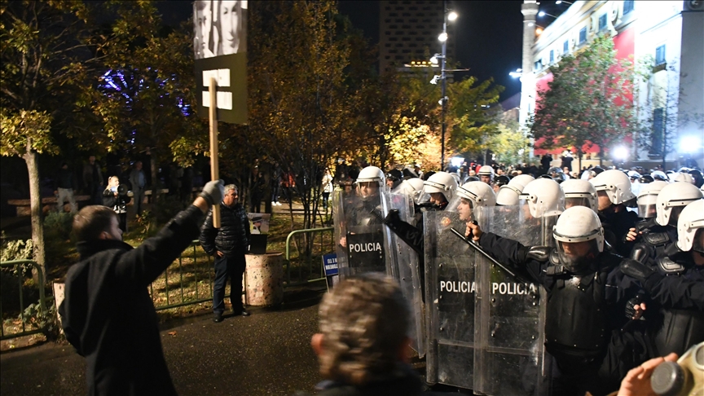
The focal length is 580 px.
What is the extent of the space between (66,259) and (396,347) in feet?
38.5

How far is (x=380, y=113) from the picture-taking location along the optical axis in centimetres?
1312

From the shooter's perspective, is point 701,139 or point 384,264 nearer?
point 384,264

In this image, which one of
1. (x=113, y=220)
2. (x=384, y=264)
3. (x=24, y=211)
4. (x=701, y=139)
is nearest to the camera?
(x=113, y=220)

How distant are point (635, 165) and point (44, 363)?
2778 centimetres

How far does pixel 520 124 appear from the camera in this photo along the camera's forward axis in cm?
6078

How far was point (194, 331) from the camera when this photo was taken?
762cm

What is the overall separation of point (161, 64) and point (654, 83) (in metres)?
27.5

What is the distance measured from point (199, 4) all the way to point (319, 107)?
253 inches

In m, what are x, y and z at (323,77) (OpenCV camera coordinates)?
(-0.54, -2.23, 10.82)

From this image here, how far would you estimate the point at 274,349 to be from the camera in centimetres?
695

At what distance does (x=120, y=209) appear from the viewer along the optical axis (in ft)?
42.7

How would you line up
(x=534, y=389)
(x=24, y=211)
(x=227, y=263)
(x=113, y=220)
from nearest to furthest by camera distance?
(x=113, y=220) → (x=534, y=389) → (x=227, y=263) → (x=24, y=211)

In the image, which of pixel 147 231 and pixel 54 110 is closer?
pixel 54 110

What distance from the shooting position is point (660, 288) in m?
3.68

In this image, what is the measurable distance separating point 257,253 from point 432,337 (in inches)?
176

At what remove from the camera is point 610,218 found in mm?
6398

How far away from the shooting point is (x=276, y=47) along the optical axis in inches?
462

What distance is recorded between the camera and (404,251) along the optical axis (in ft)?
20.2

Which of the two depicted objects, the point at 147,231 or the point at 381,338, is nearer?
the point at 381,338

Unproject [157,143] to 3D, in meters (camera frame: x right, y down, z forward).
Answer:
(-4.65, -1.30, 13.95)

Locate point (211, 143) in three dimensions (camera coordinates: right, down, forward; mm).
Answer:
(-902, -353, 3738)

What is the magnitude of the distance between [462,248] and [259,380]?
8.88 feet
